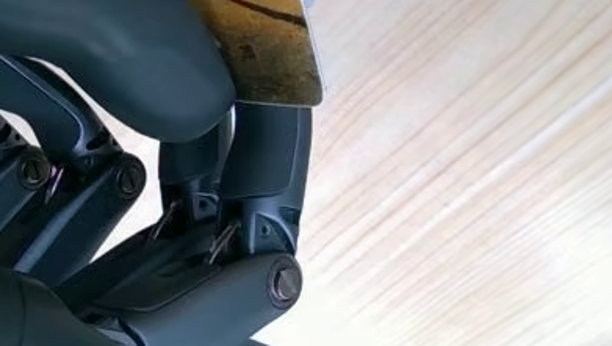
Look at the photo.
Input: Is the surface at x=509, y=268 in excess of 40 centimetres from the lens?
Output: no
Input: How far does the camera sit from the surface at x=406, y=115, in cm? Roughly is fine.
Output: ~23 centimetres
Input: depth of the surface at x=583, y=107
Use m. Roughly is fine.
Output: ~0.24 metres
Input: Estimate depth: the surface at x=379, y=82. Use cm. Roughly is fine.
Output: ~22 centimetres
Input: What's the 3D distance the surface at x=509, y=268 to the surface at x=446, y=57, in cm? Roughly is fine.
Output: ~11 centimetres
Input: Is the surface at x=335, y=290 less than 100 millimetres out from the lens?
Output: no
